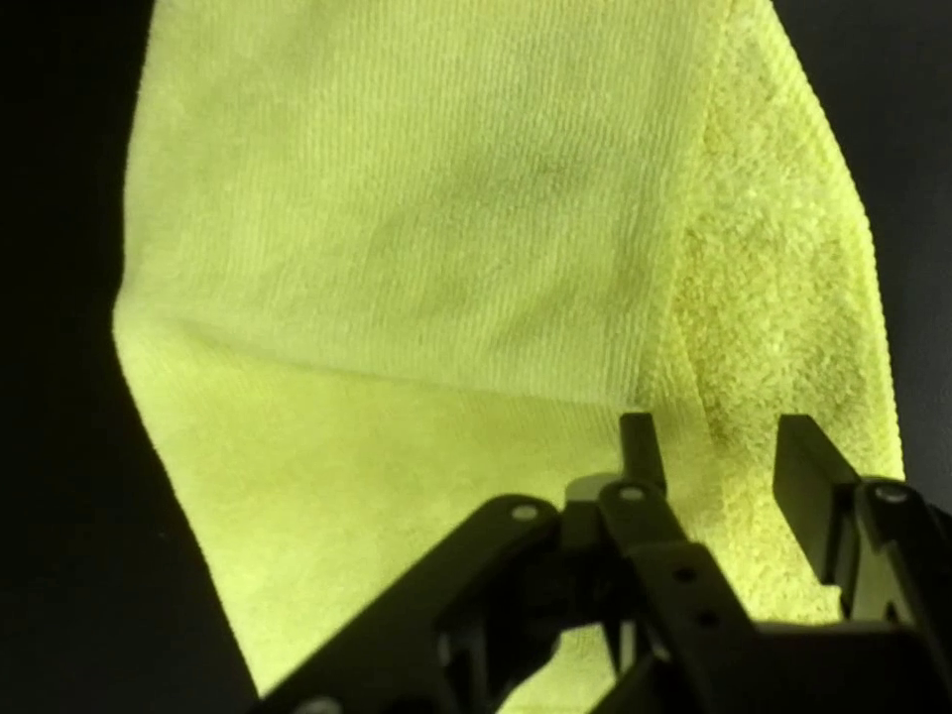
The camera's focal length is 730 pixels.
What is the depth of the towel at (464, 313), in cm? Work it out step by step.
Physical size ≈ 18.9 cm
Edge pixels: (119, 357), (873, 263)
Apparent size = √((873 − 119)² + (357 − 263)²) = 760 px
Depth = focal length × physical size ÷ apparent size = 730 × 18.9 ÷ 760 = 18.2 cm
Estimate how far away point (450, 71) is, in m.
0.16
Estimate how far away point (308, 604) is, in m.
0.21
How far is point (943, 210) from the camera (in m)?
0.17
